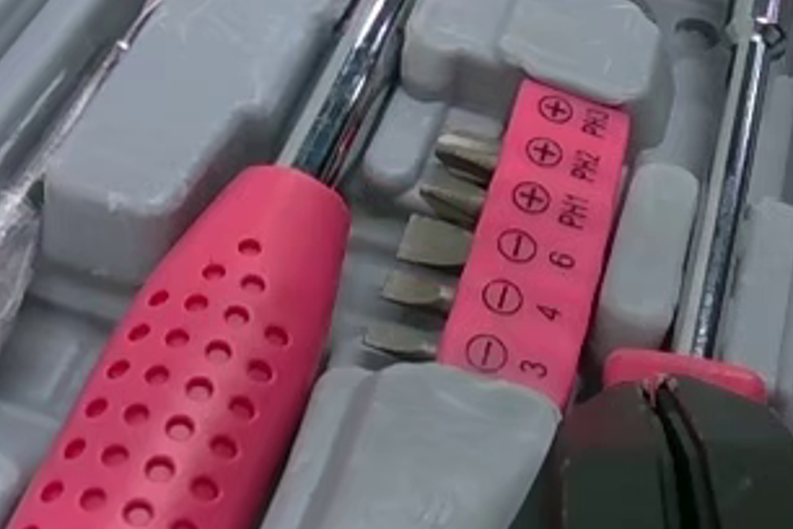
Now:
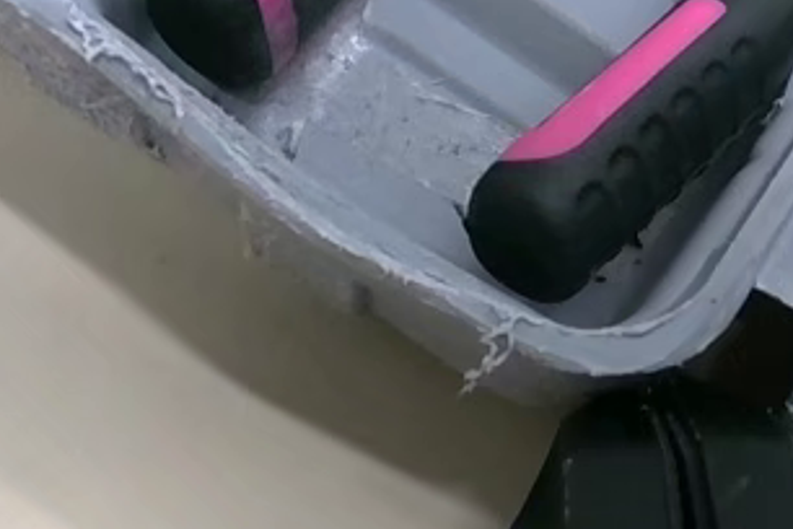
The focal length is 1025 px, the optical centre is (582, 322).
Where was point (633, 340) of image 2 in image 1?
out of view
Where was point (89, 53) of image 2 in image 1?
out of view
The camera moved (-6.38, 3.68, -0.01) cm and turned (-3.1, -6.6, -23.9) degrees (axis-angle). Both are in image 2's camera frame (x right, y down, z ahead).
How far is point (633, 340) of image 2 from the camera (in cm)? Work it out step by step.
Same point in image 1: out of view, so can't triangulate
Depth ≈ 7.9 cm
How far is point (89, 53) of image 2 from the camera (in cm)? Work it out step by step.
Same point in image 1: out of view, so can't triangulate
Depth ≈ 7.9 cm
